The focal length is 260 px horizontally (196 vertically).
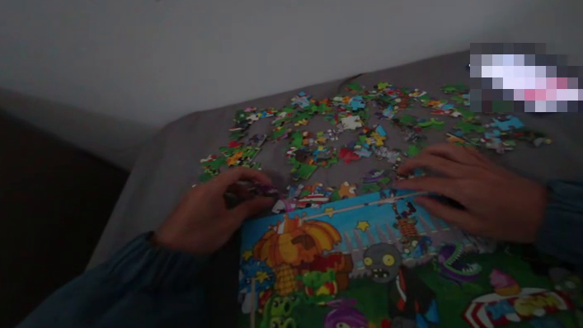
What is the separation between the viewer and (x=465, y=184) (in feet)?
0.716

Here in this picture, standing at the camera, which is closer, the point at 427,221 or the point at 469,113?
the point at 427,221

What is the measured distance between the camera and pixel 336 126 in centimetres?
38.4

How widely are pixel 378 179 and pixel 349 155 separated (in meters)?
0.056

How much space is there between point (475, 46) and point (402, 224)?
0.377 metres

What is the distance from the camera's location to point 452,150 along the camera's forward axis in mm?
245

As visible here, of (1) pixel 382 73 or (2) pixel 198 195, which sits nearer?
(2) pixel 198 195

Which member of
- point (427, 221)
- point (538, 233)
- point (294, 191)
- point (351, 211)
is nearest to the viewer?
point (538, 233)

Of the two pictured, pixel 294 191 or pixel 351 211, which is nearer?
pixel 351 211

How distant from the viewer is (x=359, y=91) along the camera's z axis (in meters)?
0.411

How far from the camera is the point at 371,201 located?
0.998ft

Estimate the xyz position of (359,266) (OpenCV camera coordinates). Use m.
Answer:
(0.065, 0.122, 0.274)

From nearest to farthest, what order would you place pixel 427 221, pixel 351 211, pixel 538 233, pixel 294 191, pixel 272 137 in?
pixel 538 233, pixel 427 221, pixel 351 211, pixel 294 191, pixel 272 137

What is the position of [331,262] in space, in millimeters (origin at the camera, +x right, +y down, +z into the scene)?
(41, 120, 283)

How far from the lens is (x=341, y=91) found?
0.425 m

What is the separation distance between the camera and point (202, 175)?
409 millimetres

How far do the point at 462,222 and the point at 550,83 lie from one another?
280 millimetres

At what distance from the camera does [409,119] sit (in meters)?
0.352

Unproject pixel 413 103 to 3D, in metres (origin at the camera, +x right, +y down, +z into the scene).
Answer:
(0.184, -0.117, 0.364)

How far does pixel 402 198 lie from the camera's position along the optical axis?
29.5cm

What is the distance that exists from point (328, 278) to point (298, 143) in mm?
204

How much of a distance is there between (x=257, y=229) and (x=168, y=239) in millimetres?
91

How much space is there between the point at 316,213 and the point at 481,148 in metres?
0.220
